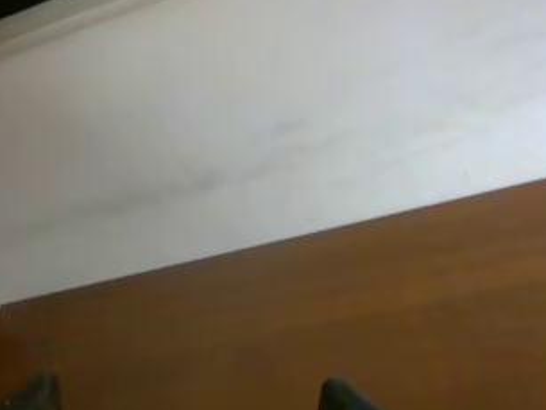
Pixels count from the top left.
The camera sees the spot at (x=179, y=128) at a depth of 68.4 centimeters.
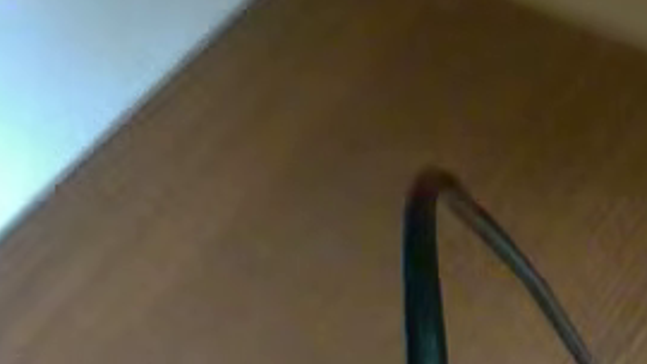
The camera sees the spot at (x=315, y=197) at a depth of 52.6 centimeters.
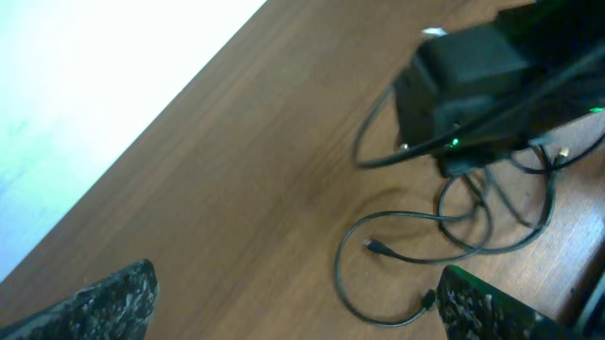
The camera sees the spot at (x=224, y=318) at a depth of 43.8 centimeters.
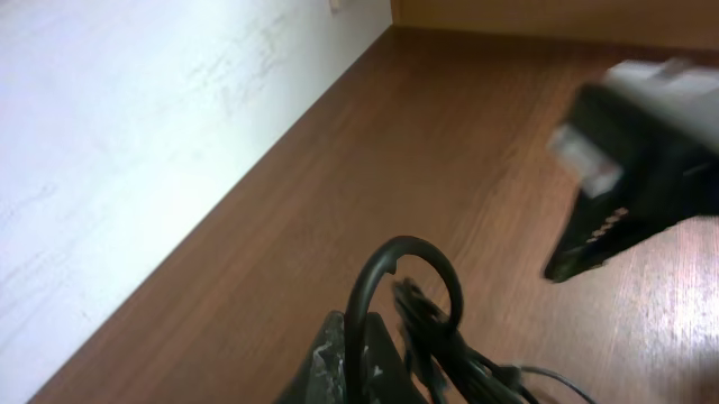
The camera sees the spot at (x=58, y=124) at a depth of 41.5 centimeters.
